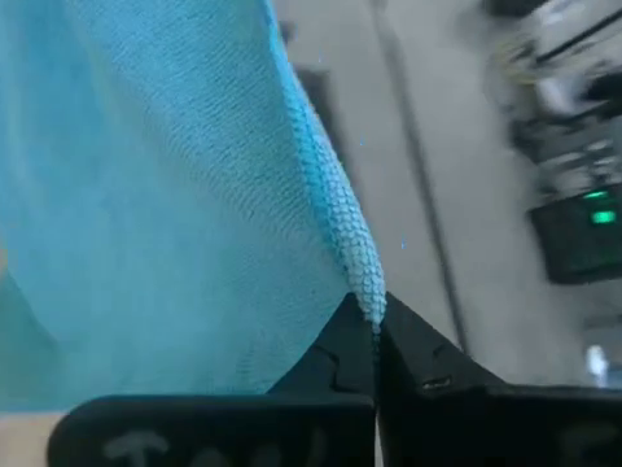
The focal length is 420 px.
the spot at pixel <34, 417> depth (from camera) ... 31 centimetres
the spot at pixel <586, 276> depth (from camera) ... 230 centimetres
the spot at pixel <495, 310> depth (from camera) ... 208 centimetres
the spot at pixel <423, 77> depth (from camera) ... 228 centimetres
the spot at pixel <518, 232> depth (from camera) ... 241 centimetres
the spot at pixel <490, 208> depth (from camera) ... 230 centimetres
